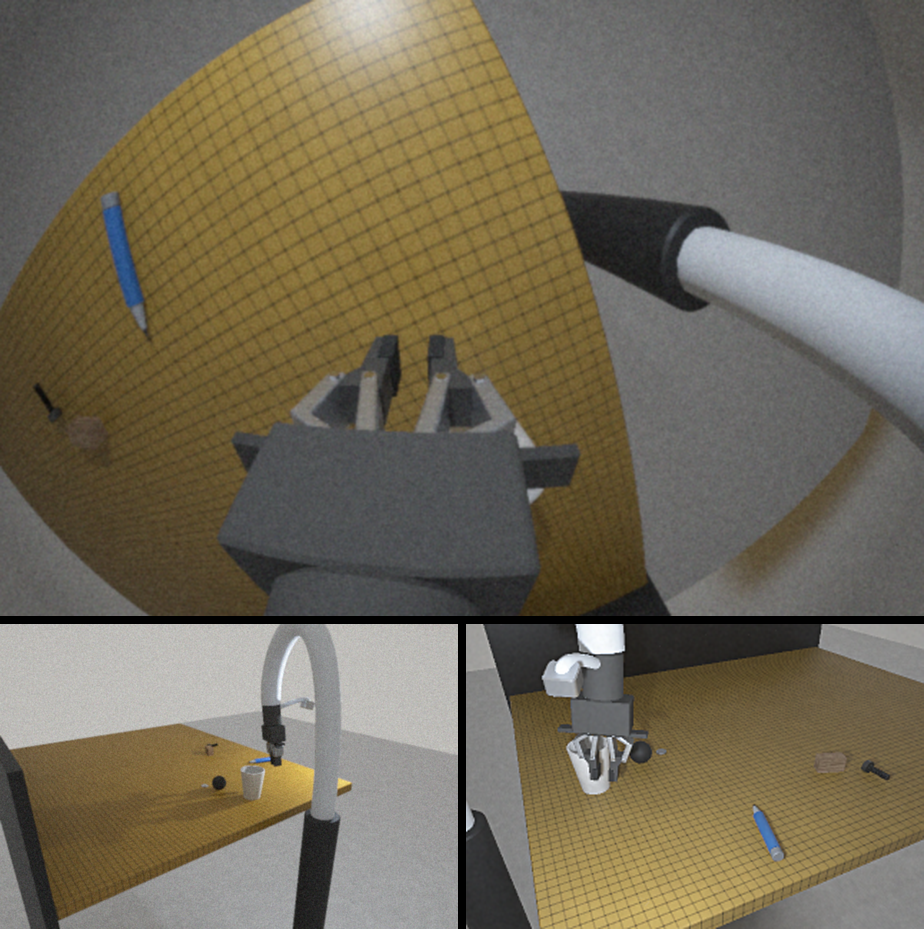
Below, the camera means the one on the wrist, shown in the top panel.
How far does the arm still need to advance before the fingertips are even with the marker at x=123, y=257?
0.043 m

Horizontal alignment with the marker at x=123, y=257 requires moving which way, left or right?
left

